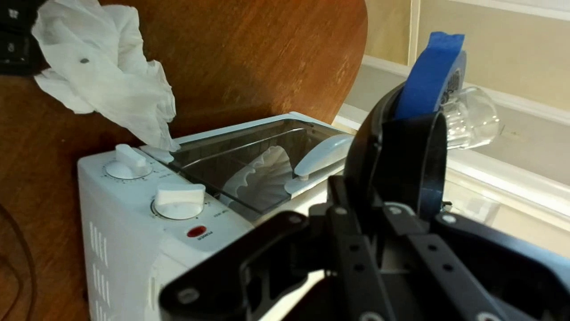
- Find the depth of the white fluted dish at (262, 178).
- It's 34.6 centimeters away.
- Could you estimate how much farther point (516, 224) is from the camera than point (150, 32)?
- That's about 271.0 centimeters.
- Is it point (22, 50) or point (507, 53) that's farther from the camera?
- My answer is point (507, 53).
- depth from camera for point (130, 106)
- Close to 30.9 centimeters.
